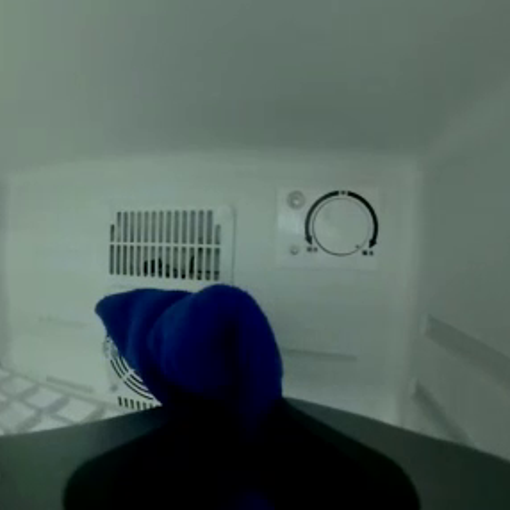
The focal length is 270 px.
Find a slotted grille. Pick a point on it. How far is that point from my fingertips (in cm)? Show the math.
Where the fingertips would meet: at (233, 392), depth: about 10.7 cm
Slotted grille: at (180, 243), depth: about 17.8 cm
Ahead = object depth - fingertip depth = 17.8 - 10.7 = 7.1 cm
Right of the fingertips: about -4.0 cm
Down from the fingertips: about -6.8 cm
Distance = sqrt(ahead^2 + right^2 + down^2) = sqrt(7.1^2 + (-4.0)^2 + (-6.8)^2) = 10.6 cm
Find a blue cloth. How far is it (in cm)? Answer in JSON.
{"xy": [207, 345], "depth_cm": 8.9}
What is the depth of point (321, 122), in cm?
12.4
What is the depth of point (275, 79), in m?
0.091
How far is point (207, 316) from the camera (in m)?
0.091
